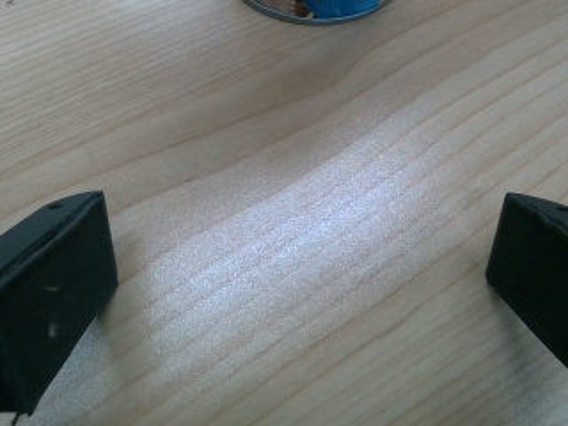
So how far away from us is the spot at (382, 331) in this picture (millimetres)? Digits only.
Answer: 92
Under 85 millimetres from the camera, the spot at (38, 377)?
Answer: yes
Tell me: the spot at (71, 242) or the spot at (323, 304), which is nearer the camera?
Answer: spot at (71, 242)
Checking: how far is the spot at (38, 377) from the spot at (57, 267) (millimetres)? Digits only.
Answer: 18
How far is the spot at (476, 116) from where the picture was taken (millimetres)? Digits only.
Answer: 118
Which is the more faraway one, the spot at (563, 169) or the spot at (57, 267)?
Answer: spot at (563, 169)
